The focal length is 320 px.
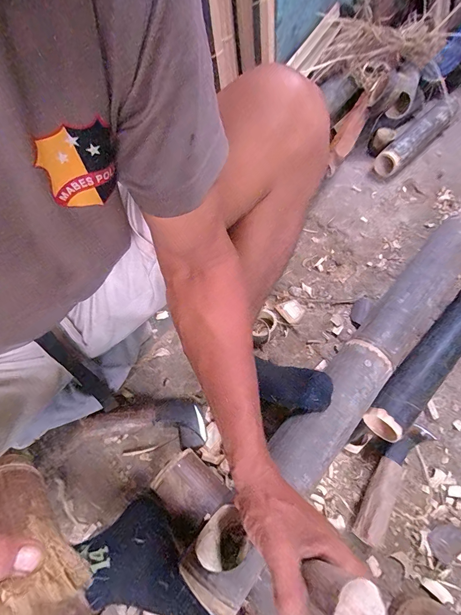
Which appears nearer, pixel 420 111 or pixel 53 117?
pixel 53 117

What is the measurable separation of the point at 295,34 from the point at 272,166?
813 mm

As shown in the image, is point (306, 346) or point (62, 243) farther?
point (306, 346)

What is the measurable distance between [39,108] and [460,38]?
1.250 metres

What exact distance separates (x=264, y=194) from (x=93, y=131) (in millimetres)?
235

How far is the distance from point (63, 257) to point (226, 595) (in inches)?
16.14

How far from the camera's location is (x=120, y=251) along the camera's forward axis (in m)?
0.324

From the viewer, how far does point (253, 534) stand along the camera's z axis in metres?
0.262

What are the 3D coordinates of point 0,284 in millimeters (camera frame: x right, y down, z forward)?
(-173, -17, 243)

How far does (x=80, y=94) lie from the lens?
0.578ft

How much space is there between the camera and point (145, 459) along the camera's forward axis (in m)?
0.543

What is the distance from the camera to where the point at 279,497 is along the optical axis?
0.283 meters

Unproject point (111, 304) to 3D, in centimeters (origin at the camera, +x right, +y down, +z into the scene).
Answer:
(-15.7, -0.4, 42.4)

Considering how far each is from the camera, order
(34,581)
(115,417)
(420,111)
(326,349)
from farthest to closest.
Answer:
1. (420,111)
2. (326,349)
3. (115,417)
4. (34,581)

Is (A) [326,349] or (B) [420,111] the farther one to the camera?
(B) [420,111]

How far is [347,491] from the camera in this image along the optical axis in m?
0.515

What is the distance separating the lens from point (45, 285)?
10.93 inches

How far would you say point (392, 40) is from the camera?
2.821 ft

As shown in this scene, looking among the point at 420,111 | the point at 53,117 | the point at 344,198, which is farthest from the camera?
the point at 420,111

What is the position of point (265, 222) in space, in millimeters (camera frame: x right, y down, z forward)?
(45, -108, 411)

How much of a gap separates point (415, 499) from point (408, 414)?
142 millimetres

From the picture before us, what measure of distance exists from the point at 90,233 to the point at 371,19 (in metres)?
0.993

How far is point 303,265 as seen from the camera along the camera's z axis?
0.762m
